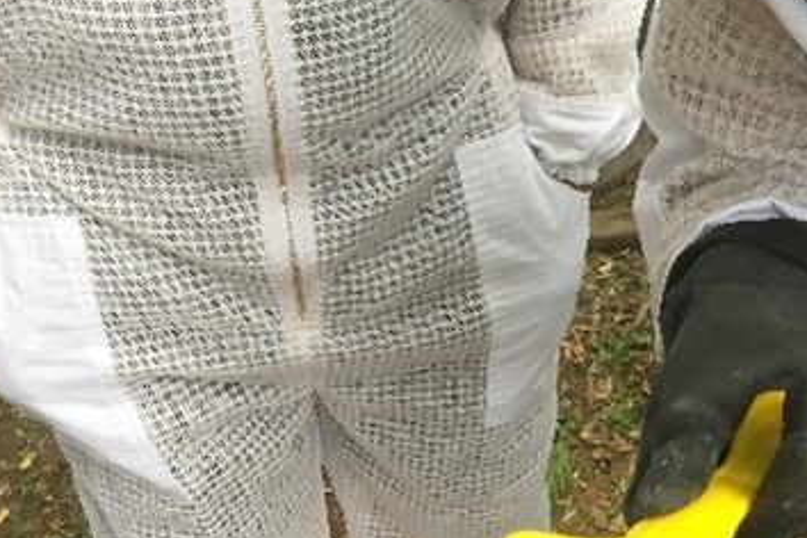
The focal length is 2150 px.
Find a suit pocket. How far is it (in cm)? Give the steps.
Pixel: (523, 263)
Edge pixels: (516, 126), (523, 409)
Apparent size = sqrt((523 - 516)^2 + (409 - 126)^2) = 283 px
Real size ≈ 16.8 cm
Distance from the camera = focal length * real size / apparent size = 2150 * 16.8 / 283 = 127.6 cm
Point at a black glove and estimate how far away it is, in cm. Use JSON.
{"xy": [753, 352], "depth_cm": 99.1}
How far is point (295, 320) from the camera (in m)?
1.232
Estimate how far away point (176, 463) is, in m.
1.254
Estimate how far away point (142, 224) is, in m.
1.157
